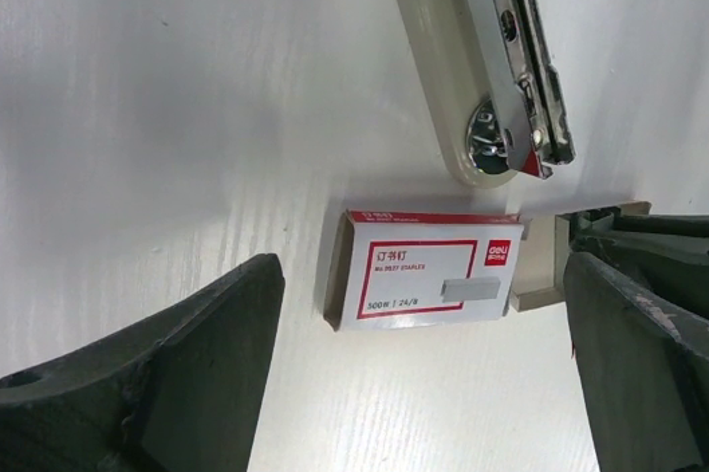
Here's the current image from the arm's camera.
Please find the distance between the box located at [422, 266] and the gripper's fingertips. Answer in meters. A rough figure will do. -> roughly 0.04m
